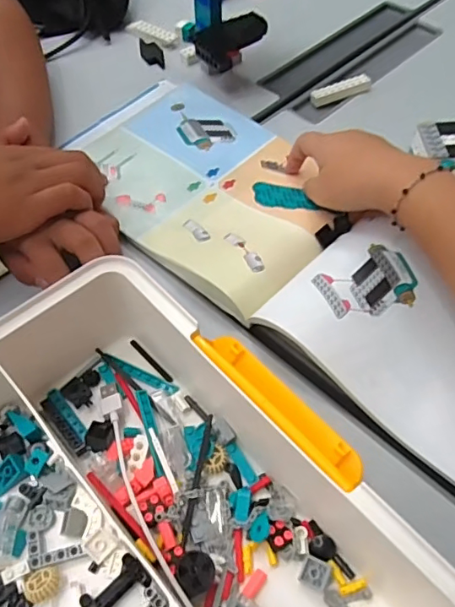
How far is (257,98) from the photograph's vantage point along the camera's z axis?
58.5cm

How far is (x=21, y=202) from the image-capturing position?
396 millimetres

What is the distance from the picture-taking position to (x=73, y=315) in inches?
14.78

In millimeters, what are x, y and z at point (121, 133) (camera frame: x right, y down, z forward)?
(-110, -173, 545)

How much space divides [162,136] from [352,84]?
220 mm

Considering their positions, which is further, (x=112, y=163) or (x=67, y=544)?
(x=112, y=163)

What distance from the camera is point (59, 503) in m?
0.308

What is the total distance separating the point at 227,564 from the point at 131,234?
289 mm

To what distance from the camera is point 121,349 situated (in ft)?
1.241

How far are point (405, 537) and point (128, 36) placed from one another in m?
0.653

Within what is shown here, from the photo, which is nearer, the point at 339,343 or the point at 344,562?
the point at 344,562

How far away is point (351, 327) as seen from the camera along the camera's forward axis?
37.4cm

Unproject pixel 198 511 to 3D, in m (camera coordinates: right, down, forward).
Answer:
(-0.018, 0.129, 0.301)

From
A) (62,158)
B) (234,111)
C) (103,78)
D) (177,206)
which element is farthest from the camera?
(103,78)

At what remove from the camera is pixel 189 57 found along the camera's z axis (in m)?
0.638

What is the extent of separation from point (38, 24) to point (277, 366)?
23.64 inches

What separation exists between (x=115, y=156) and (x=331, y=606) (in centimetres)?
43.8

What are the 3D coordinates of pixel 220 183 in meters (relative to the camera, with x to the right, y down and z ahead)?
(-0.007, -0.112, 0.498)

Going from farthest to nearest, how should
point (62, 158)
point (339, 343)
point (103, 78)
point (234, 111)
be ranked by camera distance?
point (103, 78)
point (234, 111)
point (62, 158)
point (339, 343)

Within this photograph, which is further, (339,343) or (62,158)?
(62,158)

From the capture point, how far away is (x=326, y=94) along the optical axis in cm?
59.3

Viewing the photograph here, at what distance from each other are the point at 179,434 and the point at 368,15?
25.06 inches

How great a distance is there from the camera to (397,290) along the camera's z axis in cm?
39.7
